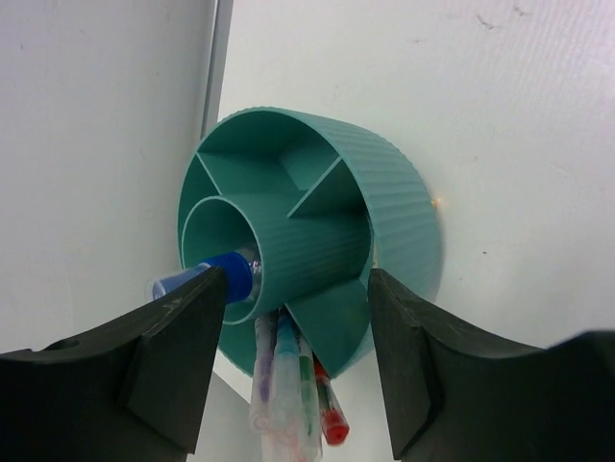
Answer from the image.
Question: Suppose the blue-capped bottle near [240, 264] and the red pen near [336, 428] swapped spots. In the image, which side of the blue-capped bottle near [240, 264] would the red pen near [336, 428] then be on: left or right?
A. left B. right
Answer: A.

Question: In a photo editor, should I drag the blue-capped bottle near [240, 264] right or left to bring it horizontally closer to the red pen near [336, 428]?
A. left B. right
Answer: B.

